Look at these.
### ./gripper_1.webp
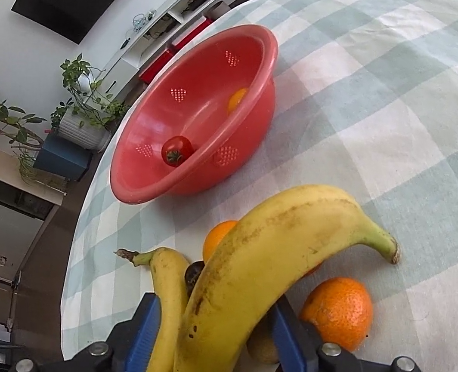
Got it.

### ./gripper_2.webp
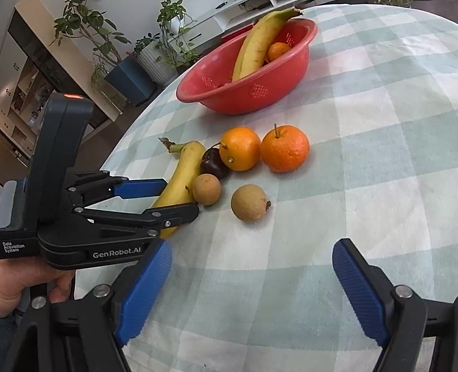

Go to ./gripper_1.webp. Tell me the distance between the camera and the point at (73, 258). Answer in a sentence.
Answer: Along the camera's viewing axis, the point at (73, 258) is 391 millimeters out.
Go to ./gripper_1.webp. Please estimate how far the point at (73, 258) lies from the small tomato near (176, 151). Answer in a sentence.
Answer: A string stretched from the point at (73, 258) to the small tomato near (176, 151) would measure 303 millimeters.
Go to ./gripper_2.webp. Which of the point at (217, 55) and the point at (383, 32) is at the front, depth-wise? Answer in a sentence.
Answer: Of the point at (217, 55) and the point at (383, 32), the shallower in depth is the point at (383, 32).
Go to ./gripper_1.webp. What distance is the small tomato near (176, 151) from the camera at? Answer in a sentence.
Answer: The camera depth at the small tomato near (176, 151) is 253 millimeters.
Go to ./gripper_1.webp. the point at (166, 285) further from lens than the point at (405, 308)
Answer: Yes.
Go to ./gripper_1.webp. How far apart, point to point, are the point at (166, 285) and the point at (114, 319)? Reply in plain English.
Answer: Straight-line distance, the point at (166, 285) to the point at (114, 319): 125 millimeters.
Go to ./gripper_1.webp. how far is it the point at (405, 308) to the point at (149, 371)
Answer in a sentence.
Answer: In the real scene, the point at (405, 308) and the point at (149, 371) are separated by 167 millimeters, point to point.
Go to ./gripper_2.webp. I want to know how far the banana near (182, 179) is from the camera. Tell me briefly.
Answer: The banana near (182, 179) sits 230 millimeters from the camera.
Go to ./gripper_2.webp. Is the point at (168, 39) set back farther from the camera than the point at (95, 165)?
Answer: No.
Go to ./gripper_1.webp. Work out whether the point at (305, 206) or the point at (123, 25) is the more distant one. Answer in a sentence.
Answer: Of the point at (305, 206) and the point at (123, 25), the more remote from the camera is the point at (123, 25).
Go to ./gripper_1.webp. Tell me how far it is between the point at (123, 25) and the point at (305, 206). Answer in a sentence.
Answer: From the point at (123, 25) to the point at (305, 206) it is 2320 millimeters.
